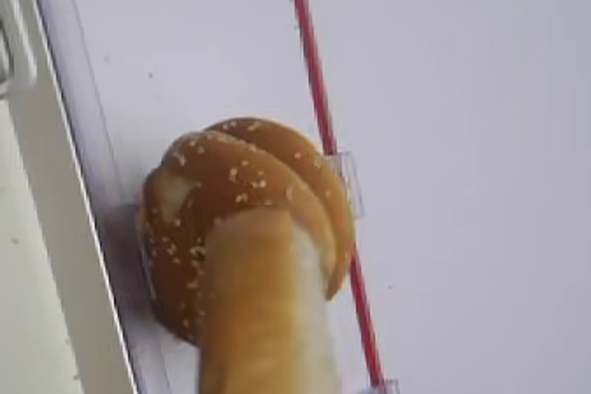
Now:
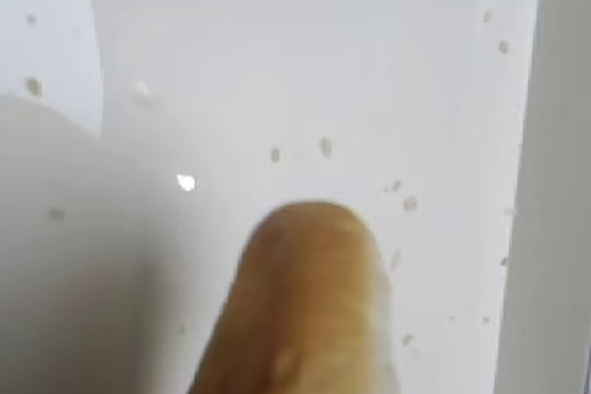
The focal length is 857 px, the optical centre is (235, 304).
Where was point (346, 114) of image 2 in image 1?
out of view
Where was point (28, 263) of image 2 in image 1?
out of view
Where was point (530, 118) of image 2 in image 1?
[56, 280]
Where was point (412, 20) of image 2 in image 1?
out of view
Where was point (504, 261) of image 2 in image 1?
[75, 377]
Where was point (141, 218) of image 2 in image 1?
out of view
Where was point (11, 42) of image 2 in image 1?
out of view
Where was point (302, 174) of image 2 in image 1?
out of view
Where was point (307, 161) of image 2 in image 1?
out of view
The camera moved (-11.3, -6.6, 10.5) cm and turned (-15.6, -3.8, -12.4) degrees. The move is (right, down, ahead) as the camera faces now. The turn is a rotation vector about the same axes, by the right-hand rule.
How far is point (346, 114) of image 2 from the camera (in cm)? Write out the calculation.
In image 1: out of view, so can't triangulate
Estimated depth ≈ 18.7 cm
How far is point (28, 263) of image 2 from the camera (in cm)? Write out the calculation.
In image 1: out of view, so can't triangulate
Estimated depth ≈ 15.0 cm
